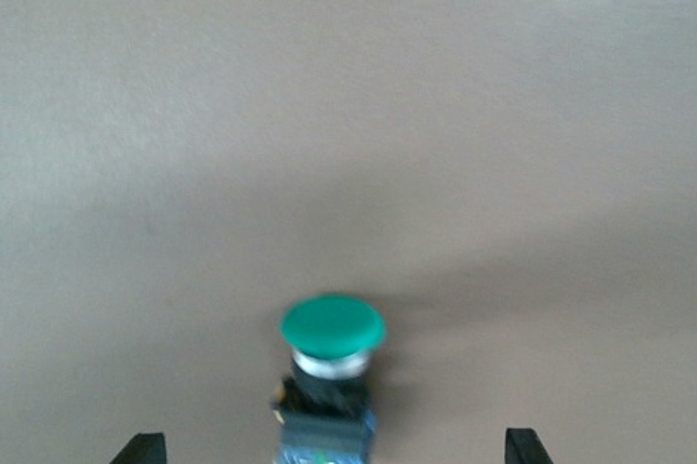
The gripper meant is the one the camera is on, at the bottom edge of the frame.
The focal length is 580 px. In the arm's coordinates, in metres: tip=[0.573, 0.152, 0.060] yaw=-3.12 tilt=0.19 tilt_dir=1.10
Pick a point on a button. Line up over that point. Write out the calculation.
Button: at (331, 399)
Where the gripper would land: (358, 364)
Offset right in the picture: about -0.010 m
Offset up in the picture: about -0.015 m
Picture right, in the arm's axes = (cos(yaw), sin(yaw)) = (cos(-3.12), sin(-3.12)) = (-1.000, -0.022)
Picture up, in the arm's axes = (-sin(yaw), cos(yaw)) = (0.022, -1.000)
Move = offset right * picture right + offset up * picture up = -0.010 * (-1.000, -0.022) + (-0.015) * (0.022, -1.000) = (0.010, 0.015) m
Target = tip + move = (0.573, 0.152) + (0.010, 0.015) = (0.583, 0.167) m
Length of the move = sqrt(0.010^2 + 0.015^2) = 0.018 m
Lined up before the move (within 0.02 m)? 0.018 < 0.02, so yes
